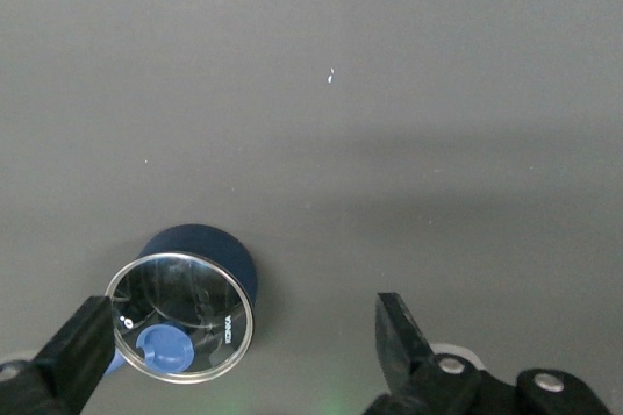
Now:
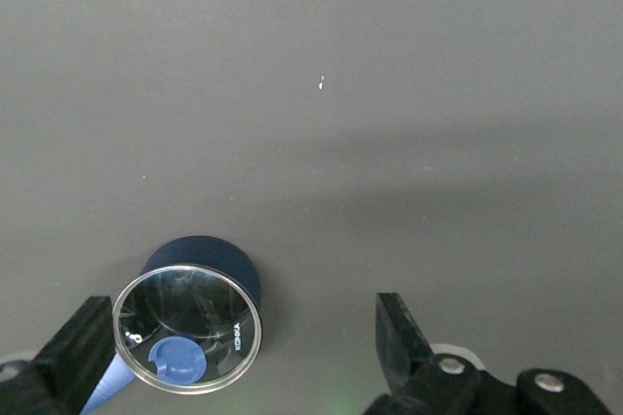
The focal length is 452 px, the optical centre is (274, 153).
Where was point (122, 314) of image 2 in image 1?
[116, 298]
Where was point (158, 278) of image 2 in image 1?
[153, 264]
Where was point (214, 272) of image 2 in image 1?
[209, 263]
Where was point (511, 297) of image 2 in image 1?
[517, 309]
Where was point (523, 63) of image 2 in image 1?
[545, 67]
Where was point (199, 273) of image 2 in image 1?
[193, 263]
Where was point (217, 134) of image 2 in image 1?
[222, 122]
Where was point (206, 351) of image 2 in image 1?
[197, 341]
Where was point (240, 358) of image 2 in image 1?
[231, 350]
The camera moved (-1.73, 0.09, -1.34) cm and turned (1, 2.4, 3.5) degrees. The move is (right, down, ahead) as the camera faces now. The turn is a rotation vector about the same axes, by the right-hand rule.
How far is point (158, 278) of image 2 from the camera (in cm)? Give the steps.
Match in image 1: (153, 264)
Lens distortion: small
Corrected for the turn = (153, 264) rotated by (-1, -2.4, -3.5) degrees = (139, 282)
Parallax in x = 139 - 158 = -19 px
Pixels from centre = 139 - 274 = -135 px
Depth = (focal length × move right - pixels from centre × move ahead) / parallax = (452 × (-1.73) - (-135) × (-1.34)) / (-19) = (-781.96 - 180.9) / (-19) = -962.86 / (-19) = 50.7 cm
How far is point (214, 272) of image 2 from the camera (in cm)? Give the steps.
Match in image 1: (209, 263)
Lens distortion: small
Corrected for the turn = (209, 263) rotated by (-1, -2.4, -3.5) degrees = (196, 277)
Parallax in x = 196 - 214 = -18 px
Pixels from centre = 196 - 274 = -78 px
Depth = (focal length × move right - pixels from centre × move ahead) / parallax = (452 × (-1.73) - (-78) × (-1.34)) / (-18) = (-781.96 - 104.52) / (-18) = -886.48 / (-18) = 49.2 cm
